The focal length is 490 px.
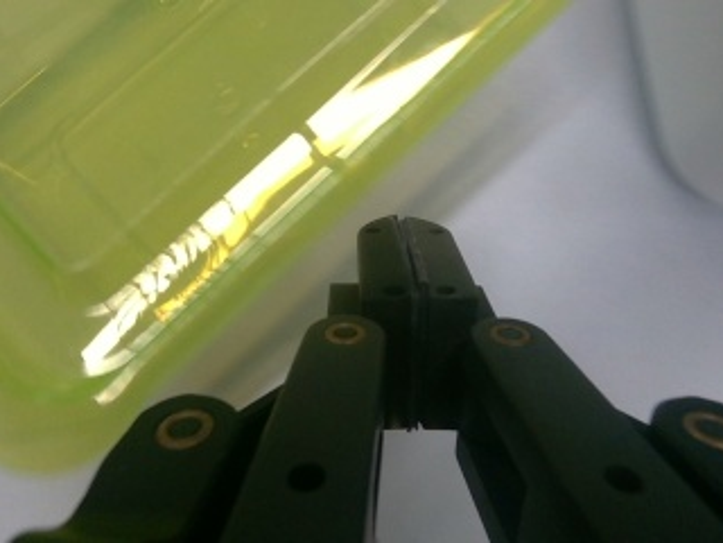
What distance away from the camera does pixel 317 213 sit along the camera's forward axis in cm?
13.5

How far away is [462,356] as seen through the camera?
81 mm

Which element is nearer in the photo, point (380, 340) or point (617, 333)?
point (380, 340)

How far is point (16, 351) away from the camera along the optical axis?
132 millimetres

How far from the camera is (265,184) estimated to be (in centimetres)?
13.6

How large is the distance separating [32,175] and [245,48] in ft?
0.227

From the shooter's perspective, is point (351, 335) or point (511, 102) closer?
point (351, 335)

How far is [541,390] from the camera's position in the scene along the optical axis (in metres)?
0.064

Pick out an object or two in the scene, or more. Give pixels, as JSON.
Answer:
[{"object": "see-through yellow-green lid", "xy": [147, 193]}]

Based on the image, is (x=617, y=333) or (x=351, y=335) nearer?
(x=351, y=335)

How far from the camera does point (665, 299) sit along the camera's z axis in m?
0.133

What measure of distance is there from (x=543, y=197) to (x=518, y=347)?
2.98 inches

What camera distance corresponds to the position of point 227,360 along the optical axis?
0.430 ft

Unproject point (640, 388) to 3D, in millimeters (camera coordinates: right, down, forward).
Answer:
(75, 31, 130)

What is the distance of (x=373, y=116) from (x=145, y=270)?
76 millimetres

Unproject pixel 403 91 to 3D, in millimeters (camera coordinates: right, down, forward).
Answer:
(12, -51, 139)

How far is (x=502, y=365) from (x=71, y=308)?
0.386ft

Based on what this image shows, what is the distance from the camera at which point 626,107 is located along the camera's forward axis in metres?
0.139
